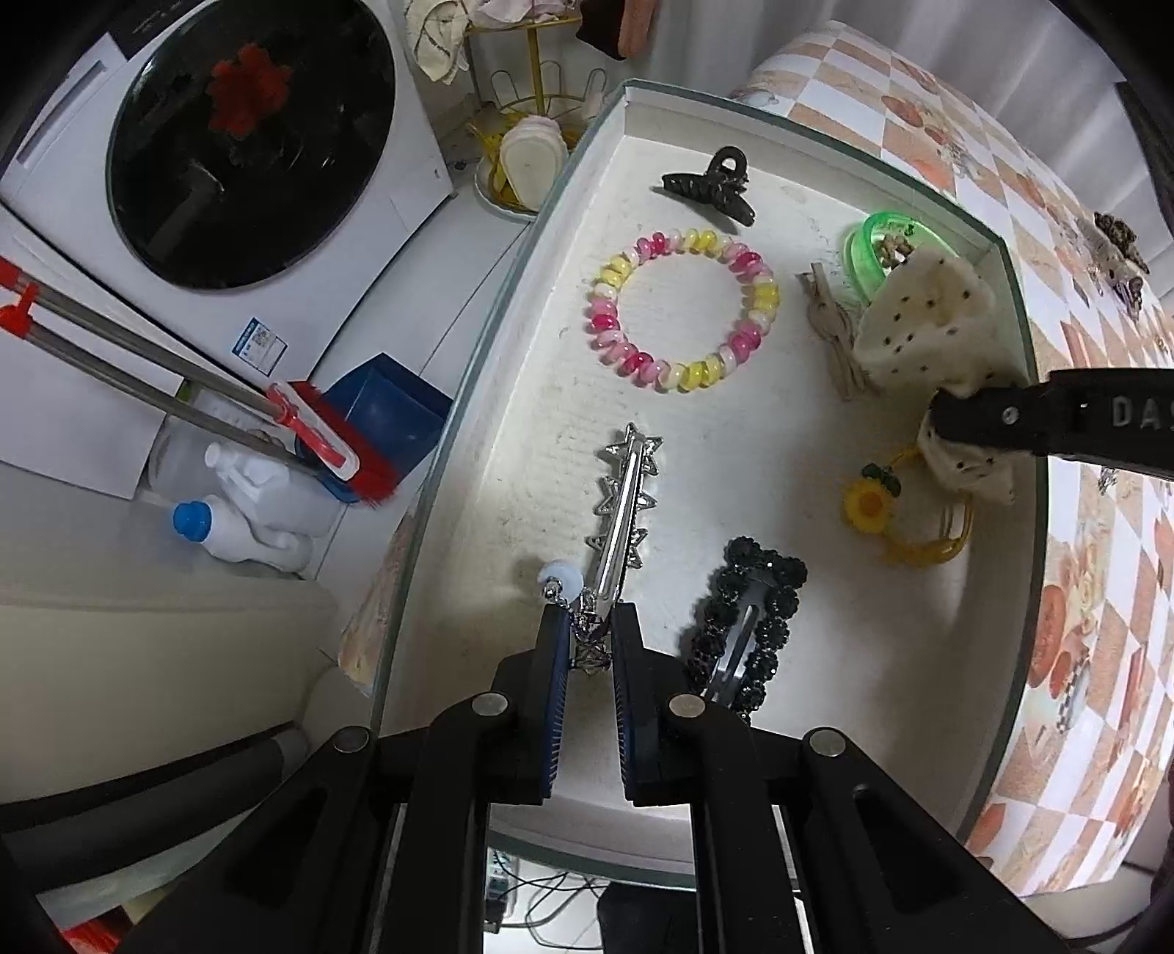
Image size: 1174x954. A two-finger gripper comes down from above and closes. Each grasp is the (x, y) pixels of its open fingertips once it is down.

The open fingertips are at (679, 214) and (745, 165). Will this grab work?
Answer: Yes

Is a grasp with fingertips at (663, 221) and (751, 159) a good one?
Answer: Yes

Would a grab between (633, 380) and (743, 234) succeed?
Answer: No

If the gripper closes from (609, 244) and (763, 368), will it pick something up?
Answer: Yes

